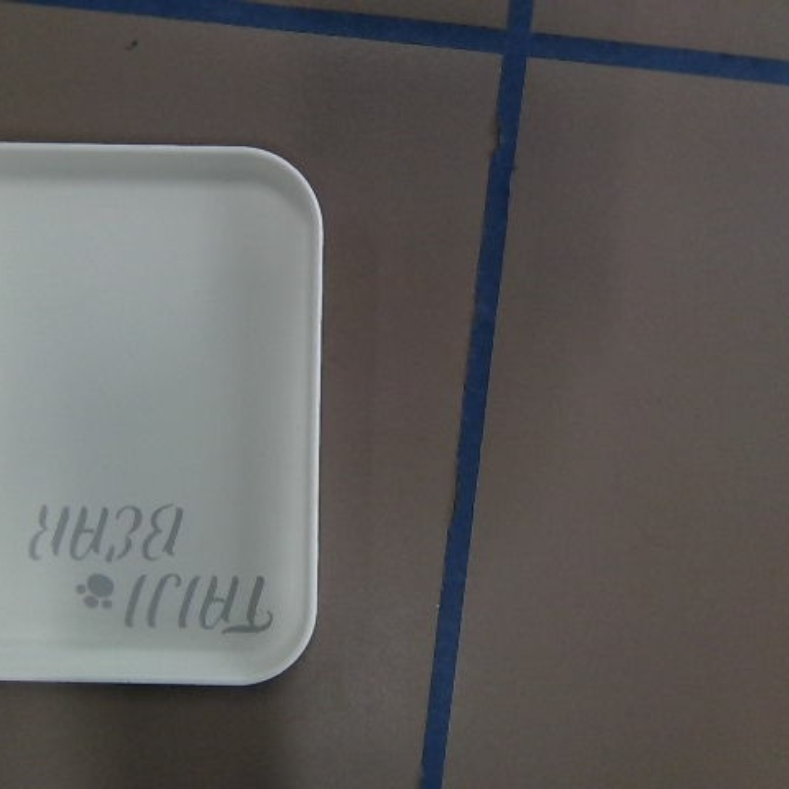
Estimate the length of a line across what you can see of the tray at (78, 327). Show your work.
Real span ≈ 22.7 cm
Opposite edges: (72, 679), (79, 145)
Apparent span = √((79 − 72)² + (679 − 145)²) = 534 px
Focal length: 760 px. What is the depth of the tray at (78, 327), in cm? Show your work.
Distance = focal length × real span ÷ apparent span = 760 × 22.7 ÷ 534 = 32.3 cm
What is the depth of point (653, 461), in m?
0.331
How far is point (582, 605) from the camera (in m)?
0.334
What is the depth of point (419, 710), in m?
0.336
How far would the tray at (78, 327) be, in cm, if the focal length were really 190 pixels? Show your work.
Distance = focal length × real span ÷ apparent span = 190 × 22.7 ÷ 534 = 8.1 cm
